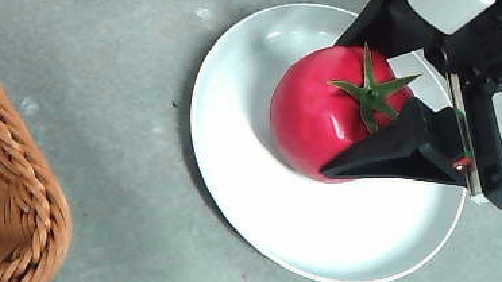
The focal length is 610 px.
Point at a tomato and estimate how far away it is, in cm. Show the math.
Position in the image: (338, 95)
Endpoints: (281, 151), (380, 56)
Size in pixels = √((380 − 281)² + (151 − 56)²) = 137 px
Real size ≈ 7.6 cm
Distance from the camera = focal length × real size / size in pixels = 610 × 7.6 / 137 = 33.8 cm
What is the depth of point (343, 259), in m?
0.369
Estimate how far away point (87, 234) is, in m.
0.326
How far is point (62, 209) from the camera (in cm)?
26.3
